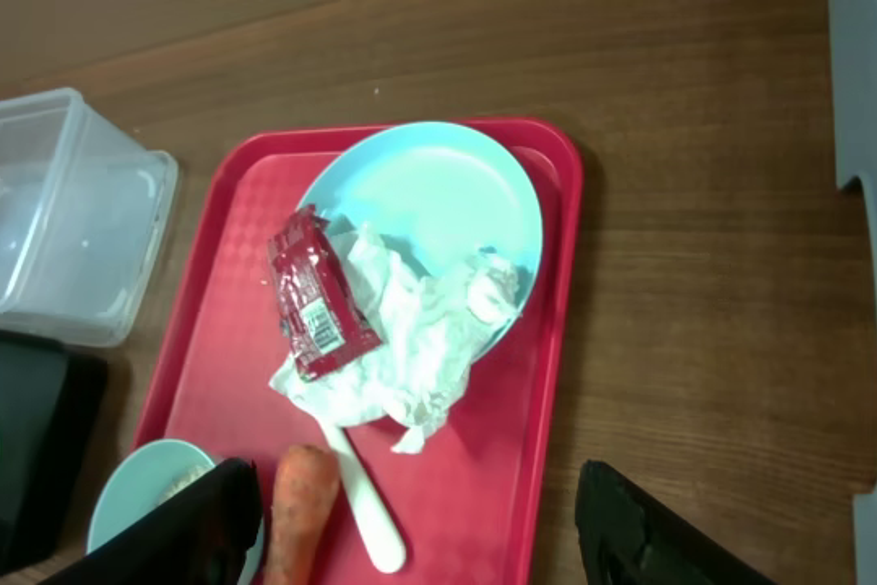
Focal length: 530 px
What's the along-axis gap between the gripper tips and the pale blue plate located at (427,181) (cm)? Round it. 30cm
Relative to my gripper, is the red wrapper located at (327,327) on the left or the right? left
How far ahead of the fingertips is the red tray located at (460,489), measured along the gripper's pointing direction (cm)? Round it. 16cm
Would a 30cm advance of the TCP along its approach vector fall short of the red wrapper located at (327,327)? no
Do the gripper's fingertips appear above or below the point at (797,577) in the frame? above
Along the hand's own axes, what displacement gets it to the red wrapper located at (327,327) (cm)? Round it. left 5cm / down 8cm / forward 21cm
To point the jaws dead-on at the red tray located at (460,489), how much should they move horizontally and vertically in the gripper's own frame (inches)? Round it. right 1in / down 6in
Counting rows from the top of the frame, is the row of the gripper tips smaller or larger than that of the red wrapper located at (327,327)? larger
